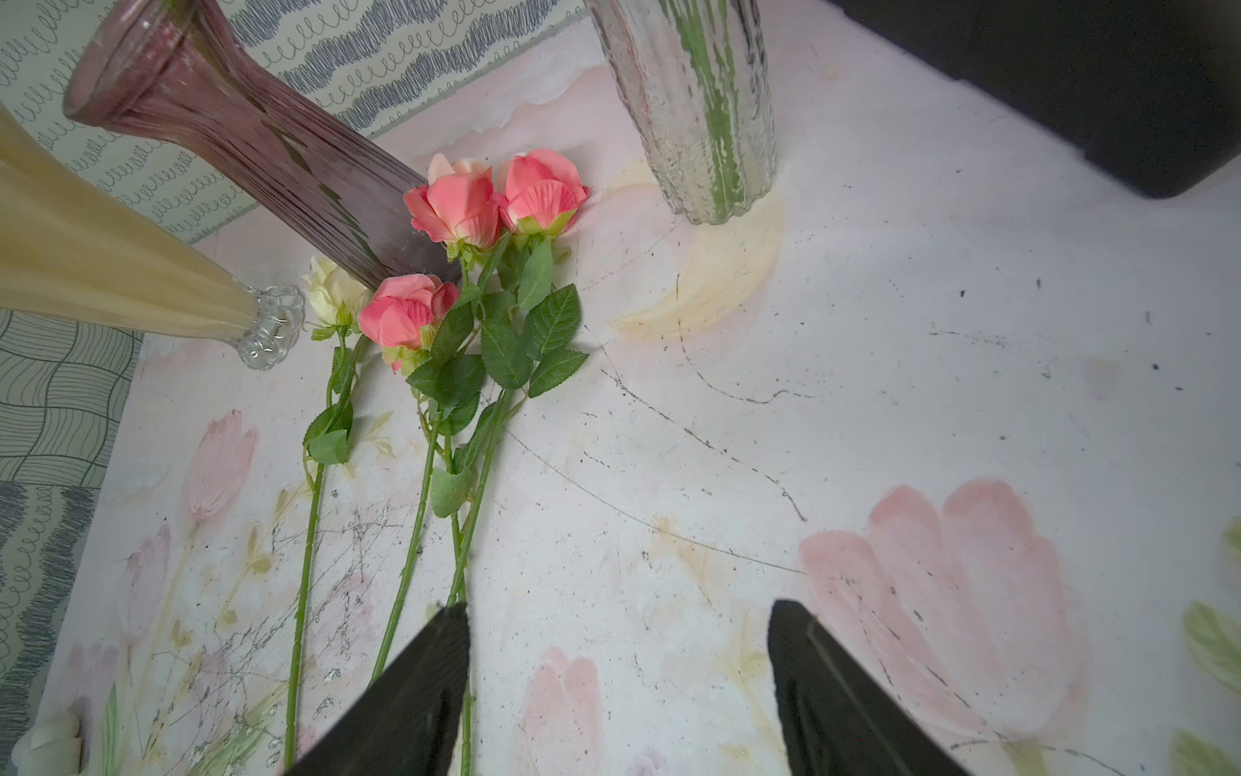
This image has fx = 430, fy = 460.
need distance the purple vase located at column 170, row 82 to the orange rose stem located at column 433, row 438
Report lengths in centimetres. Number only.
22.4
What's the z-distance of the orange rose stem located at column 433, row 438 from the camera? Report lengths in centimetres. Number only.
32.4
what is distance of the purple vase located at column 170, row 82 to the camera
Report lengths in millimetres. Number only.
212
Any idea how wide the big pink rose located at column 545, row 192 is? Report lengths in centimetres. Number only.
6.2
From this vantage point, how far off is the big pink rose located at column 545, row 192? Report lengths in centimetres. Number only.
32.2
